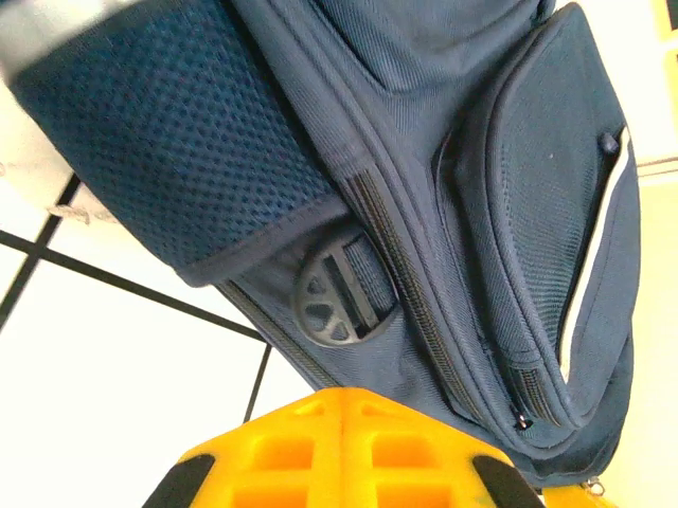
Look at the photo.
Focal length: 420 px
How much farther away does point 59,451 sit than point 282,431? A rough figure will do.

around 6 cm

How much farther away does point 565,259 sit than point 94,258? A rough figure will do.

around 4 cm

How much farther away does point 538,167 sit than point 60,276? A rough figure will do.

around 3 cm

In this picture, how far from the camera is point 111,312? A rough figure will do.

around 15 cm

